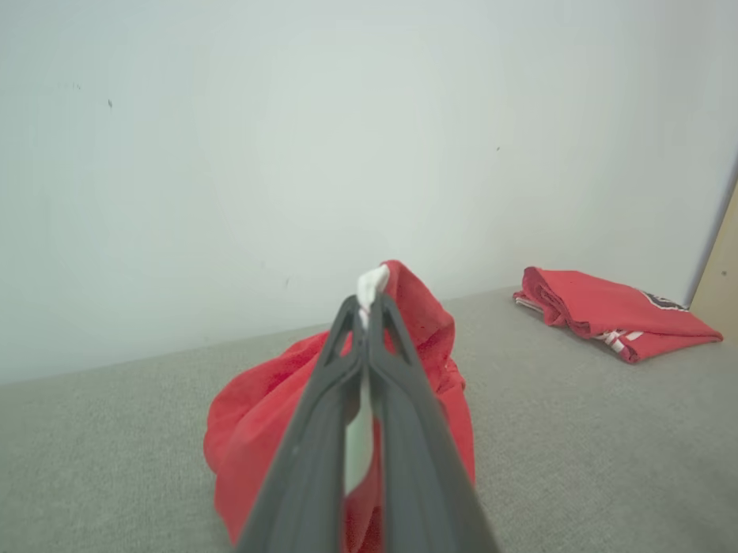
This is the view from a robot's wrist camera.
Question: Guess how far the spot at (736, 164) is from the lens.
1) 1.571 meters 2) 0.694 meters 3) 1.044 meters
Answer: 3

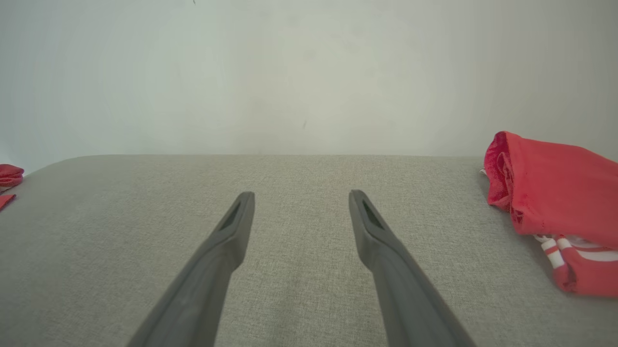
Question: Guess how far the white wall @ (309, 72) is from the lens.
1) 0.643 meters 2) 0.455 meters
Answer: 2

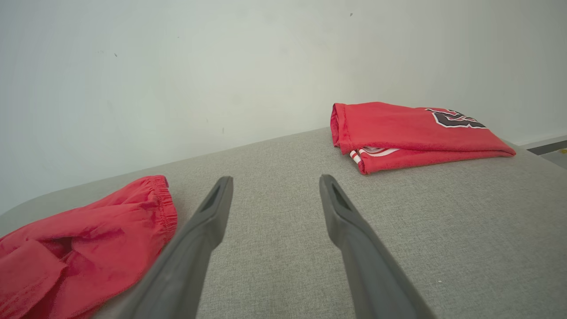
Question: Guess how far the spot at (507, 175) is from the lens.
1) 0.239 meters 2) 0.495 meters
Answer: 1

